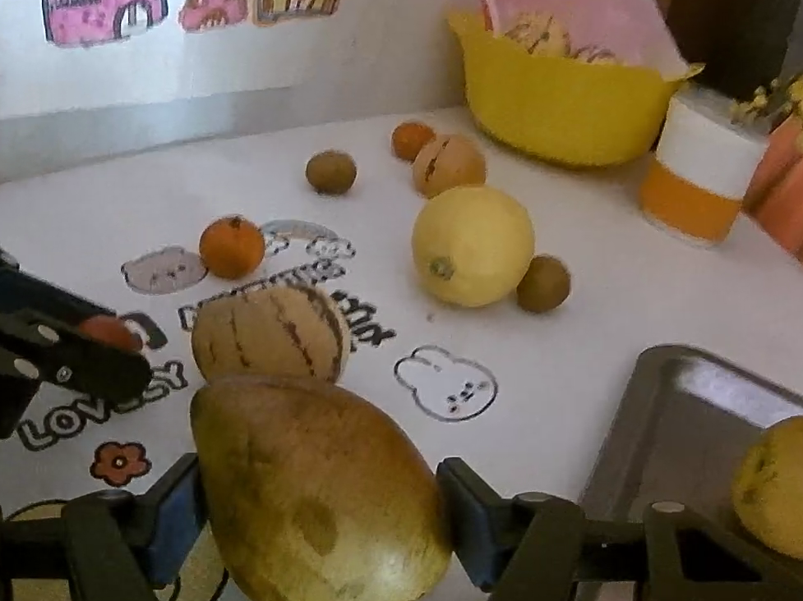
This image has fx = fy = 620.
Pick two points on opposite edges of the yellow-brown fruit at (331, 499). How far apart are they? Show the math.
True size ≈ 4.6 cm
Opposite edges: (210, 522), (434, 480)
Size in the image = sqrt((434 - 210)^2 + (522 - 480)^2) = 228 px
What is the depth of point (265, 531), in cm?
10.9
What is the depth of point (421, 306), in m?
0.28
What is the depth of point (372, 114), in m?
0.49
